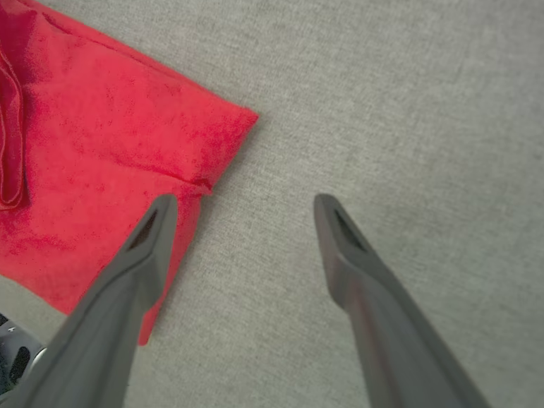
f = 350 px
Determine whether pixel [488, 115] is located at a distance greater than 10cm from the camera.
Yes
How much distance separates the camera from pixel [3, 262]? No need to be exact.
~19cm
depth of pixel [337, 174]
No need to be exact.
~18cm
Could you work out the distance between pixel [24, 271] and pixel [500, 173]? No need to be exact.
~26cm
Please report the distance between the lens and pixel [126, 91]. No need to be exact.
~18cm
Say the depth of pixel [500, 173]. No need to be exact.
~17cm
